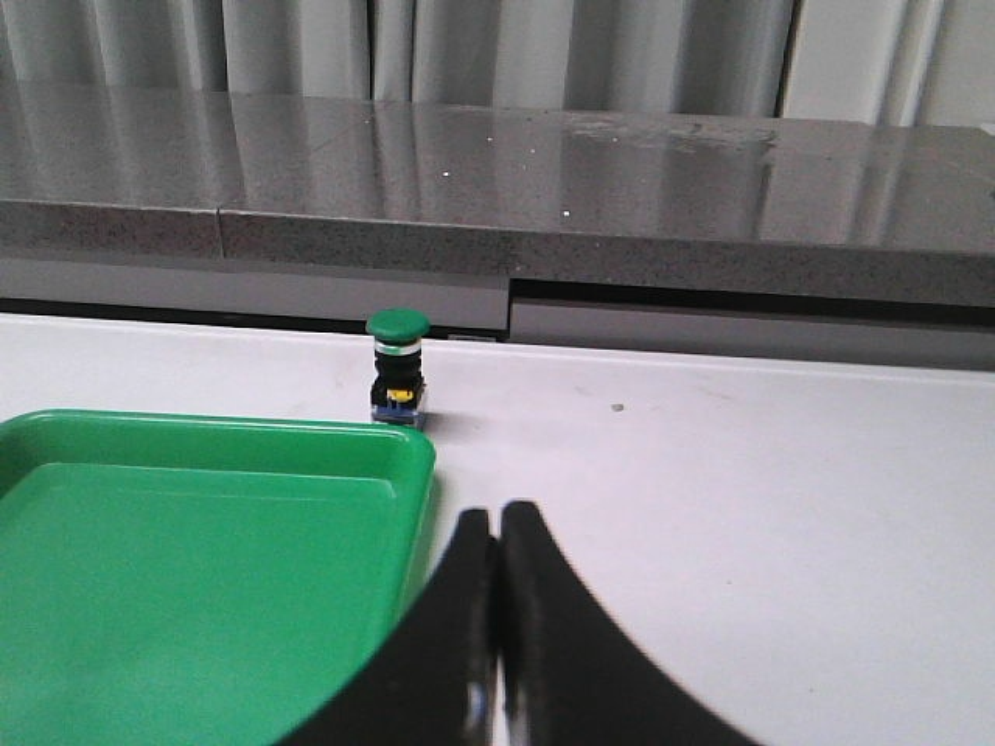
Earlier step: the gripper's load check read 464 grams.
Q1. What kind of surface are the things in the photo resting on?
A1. They are resting on a flat white surface with a few small marks.

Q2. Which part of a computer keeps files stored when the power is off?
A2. The storage drive

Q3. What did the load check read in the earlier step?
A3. 464 grams

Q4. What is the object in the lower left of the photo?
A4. It is a shallow green tray with a raised rim and rounded corners.

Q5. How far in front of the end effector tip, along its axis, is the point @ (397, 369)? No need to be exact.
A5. 333 millimetres

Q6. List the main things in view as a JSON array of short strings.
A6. ["green tray", "small dark cylindrical object with a green top", "dark gripper", "white surface", "speckled stone ledge"]

